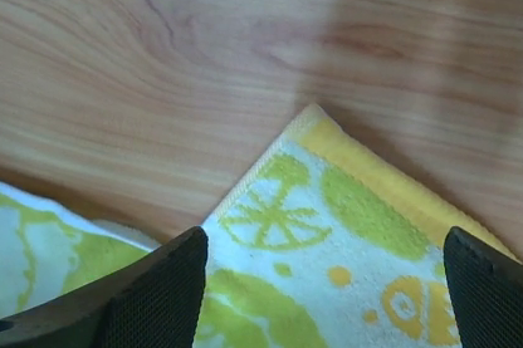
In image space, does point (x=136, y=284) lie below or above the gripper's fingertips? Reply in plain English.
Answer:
Point (x=136, y=284) appears below the gripper's fingertips in the frame.
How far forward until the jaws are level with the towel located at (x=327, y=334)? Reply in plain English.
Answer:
The gripper's remaining advance to be level with the towel located at (x=327, y=334) is 0.006 metres.
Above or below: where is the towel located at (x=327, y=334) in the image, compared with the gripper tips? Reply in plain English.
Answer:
The towel located at (x=327, y=334) appears below the gripper tips in the image.
